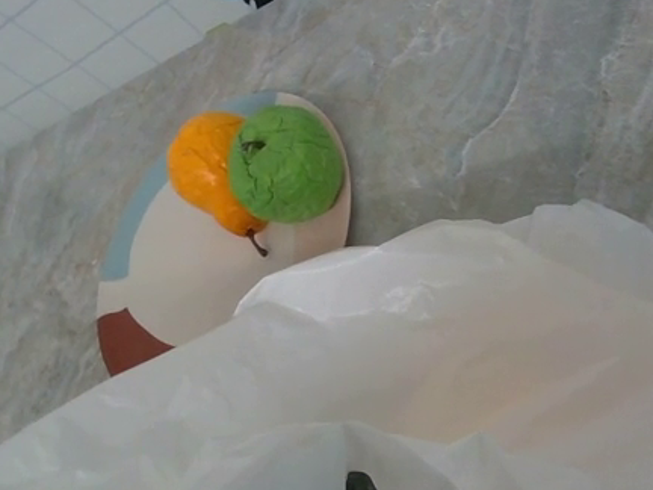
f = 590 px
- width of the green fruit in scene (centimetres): 6.8
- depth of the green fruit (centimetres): 33.7
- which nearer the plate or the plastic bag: plastic bag
